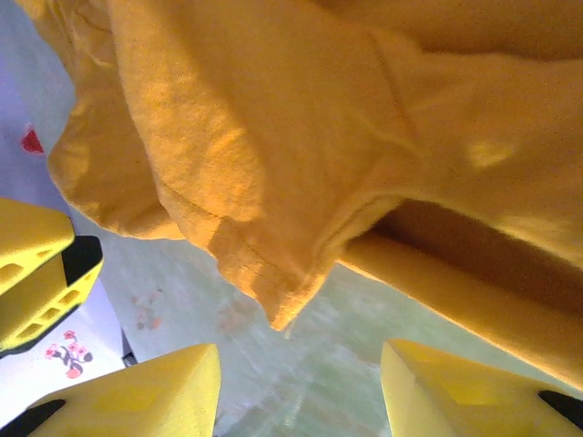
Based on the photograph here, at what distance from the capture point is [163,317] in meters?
0.310

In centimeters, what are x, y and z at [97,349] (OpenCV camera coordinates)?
(-28.0, 18.5, 49.8)

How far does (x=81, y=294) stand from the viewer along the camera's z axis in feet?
0.625

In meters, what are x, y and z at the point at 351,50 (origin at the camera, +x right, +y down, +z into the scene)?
(0.013, -0.037, 0.078)

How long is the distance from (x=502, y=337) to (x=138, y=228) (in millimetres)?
165

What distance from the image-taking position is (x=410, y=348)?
0.273 ft

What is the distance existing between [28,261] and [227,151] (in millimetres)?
102

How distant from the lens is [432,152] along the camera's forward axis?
7.2 cm

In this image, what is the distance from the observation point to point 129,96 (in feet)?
0.374

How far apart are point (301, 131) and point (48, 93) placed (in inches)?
11.52

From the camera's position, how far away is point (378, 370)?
0.141 meters

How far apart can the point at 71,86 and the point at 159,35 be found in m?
0.194

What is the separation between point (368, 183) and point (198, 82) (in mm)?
60

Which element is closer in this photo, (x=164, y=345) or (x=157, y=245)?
(x=157, y=245)

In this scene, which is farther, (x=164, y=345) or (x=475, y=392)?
(x=164, y=345)

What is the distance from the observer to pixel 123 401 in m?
0.070

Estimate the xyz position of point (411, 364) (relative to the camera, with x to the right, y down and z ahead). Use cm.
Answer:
(2.5, 3.1, 7.5)

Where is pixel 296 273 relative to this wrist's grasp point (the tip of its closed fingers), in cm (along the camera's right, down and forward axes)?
(-0.1, -2.0, 1.7)

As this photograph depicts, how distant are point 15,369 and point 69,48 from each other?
1.366 feet

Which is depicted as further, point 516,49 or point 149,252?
point 149,252

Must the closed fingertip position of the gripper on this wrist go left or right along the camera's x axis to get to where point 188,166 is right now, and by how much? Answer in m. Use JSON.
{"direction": "left", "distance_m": 0.037}

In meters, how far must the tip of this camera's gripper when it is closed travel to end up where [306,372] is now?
0.096

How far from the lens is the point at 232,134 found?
0.108m

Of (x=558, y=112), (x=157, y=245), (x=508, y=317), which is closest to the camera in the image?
(x=558, y=112)

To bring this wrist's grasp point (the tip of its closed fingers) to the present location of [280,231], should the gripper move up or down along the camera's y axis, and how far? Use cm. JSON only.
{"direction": "up", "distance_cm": 3.3}

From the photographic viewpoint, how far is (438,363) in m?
0.075

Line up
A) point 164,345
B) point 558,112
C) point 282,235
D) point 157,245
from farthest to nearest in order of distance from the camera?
point 164,345 → point 157,245 → point 282,235 → point 558,112
